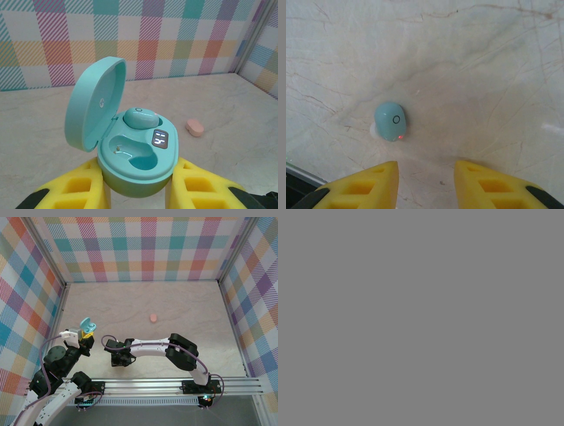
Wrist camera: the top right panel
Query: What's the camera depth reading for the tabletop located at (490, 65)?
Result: 7.1 centimeters
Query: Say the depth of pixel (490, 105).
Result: 7.7 centimeters
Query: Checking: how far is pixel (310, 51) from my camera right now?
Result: 10.1 centimeters
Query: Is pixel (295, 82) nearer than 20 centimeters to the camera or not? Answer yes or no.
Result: yes
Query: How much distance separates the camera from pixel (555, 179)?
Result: 8.0 centimeters
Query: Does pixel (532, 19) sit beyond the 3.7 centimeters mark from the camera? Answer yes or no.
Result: yes
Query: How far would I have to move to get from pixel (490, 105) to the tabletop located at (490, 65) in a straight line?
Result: 1.8 centimeters
